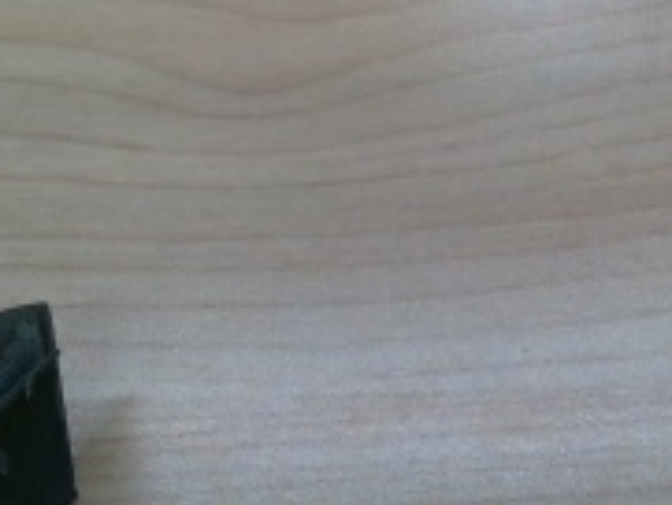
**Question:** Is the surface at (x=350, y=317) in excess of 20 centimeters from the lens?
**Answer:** Nope.

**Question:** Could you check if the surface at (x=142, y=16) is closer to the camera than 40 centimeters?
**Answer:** Yep.

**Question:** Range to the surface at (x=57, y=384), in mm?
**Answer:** Approximately 97 millimeters.

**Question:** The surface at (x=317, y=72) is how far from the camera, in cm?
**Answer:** Approximately 17.6 centimeters.

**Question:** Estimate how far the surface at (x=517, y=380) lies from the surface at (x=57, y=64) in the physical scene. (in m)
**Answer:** Approximately 0.119 meters.

